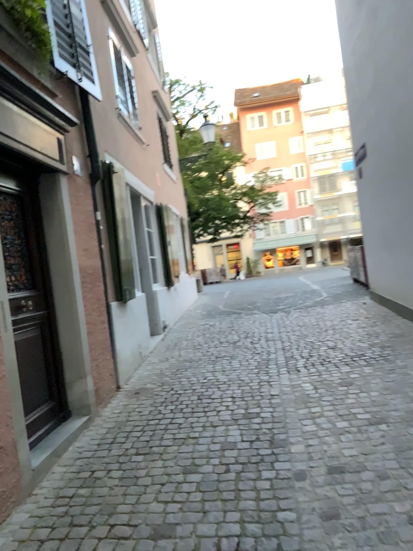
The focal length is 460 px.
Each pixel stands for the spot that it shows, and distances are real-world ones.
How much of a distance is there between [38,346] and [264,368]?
225 centimetres

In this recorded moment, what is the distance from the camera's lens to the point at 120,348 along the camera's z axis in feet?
16.0

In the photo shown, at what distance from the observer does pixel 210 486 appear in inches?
101

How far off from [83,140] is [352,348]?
3.43 metres

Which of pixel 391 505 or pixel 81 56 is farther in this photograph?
pixel 81 56

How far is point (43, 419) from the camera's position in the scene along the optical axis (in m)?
3.40

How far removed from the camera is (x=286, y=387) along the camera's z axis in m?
4.04

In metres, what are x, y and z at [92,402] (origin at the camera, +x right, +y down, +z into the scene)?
(-0.97, 1.14, 3.97)

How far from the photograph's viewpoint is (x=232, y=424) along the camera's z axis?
11.1 ft

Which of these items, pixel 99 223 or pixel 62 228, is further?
pixel 99 223

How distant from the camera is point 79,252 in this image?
160 inches

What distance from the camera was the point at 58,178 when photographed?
3836 mm

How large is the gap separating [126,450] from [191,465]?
1.85 ft

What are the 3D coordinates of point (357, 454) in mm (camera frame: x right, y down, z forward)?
(885, 1078, 2709)

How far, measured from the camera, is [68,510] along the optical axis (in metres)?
2.49

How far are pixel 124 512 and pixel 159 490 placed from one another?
236mm

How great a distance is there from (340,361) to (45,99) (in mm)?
3457

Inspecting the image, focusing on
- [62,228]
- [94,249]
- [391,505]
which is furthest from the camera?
[94,249]

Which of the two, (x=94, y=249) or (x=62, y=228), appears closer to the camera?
(x=62, y=228)

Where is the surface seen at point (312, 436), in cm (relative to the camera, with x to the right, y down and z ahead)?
(69, 109, 303)

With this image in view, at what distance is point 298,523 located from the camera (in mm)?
2166

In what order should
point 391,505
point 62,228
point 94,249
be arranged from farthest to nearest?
point 94,249, point 62,228, point 391,505

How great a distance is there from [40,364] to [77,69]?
9.04ft
